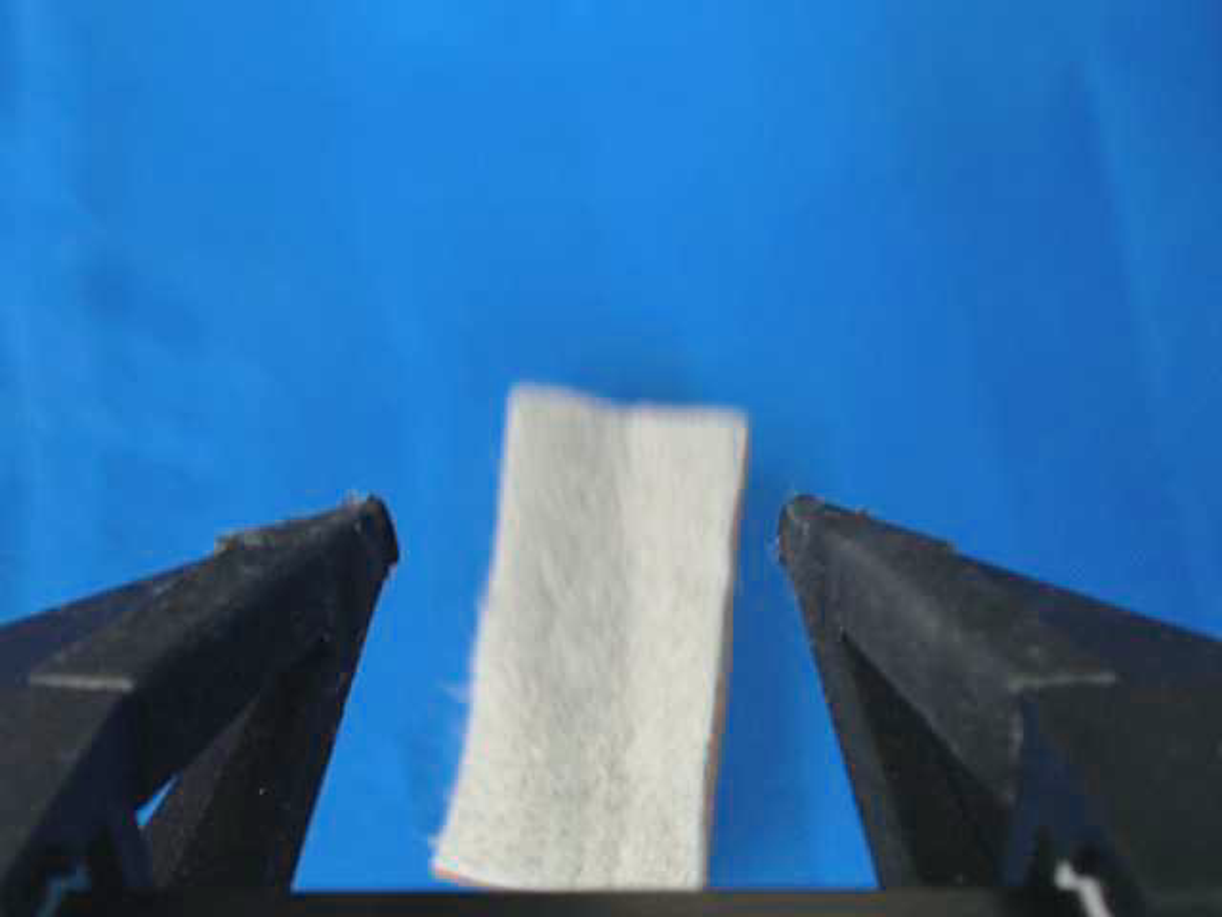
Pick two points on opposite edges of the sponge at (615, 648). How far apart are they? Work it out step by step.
True span ≈ 5.3 cm
Edge pixels: (478, 632), (728, 662)
Span in pixels = √((728 - 478)² + (662 - 632)²) = 252 px
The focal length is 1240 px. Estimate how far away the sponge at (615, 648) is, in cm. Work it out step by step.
Depth = focal length · true span / span in pixels = 1240 · 5.3 / 252 = 26.1 cm
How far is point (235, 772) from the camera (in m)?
0.116
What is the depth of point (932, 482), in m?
0.297
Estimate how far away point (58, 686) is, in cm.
8.4
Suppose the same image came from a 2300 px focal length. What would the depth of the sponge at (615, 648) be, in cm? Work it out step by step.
Depth = focal length · true span / span in pixels = 2300 · 5.3 / 252 = 48.4 cm
